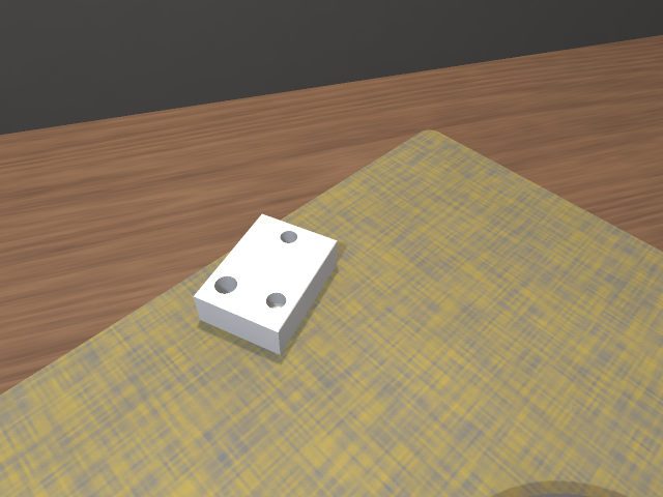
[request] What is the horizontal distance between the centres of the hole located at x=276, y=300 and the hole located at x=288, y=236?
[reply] 52 mm
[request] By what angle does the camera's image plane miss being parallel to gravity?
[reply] 47 deg
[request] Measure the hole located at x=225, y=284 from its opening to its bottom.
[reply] 14 mm
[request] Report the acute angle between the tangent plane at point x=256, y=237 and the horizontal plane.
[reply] 0 deg
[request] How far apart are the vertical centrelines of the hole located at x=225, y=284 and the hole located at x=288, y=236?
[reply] 54 mm
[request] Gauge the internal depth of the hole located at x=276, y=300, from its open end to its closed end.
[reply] 11 mm
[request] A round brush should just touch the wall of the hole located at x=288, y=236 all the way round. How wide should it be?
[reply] 11 mm
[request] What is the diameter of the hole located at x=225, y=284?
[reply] 14 mm
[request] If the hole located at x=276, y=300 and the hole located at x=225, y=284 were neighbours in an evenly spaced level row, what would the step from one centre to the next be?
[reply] 33 mm
